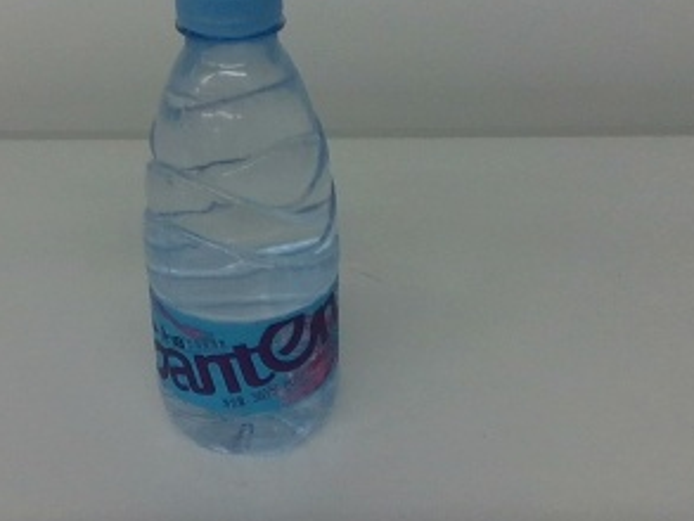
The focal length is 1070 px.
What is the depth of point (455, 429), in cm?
38.1
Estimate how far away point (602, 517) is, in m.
0.345
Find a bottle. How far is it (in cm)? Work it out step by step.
Location: (242, 249)
Endpoints: (148, 208), (335, 208)
Size in pixels = 335 - 148 = 187 px
Real size: about 5.8 cm
Distance = focal length * real size / size in pixels = 1070 * 5.8 / 187 = 33.2 cm
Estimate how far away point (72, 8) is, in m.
0.595
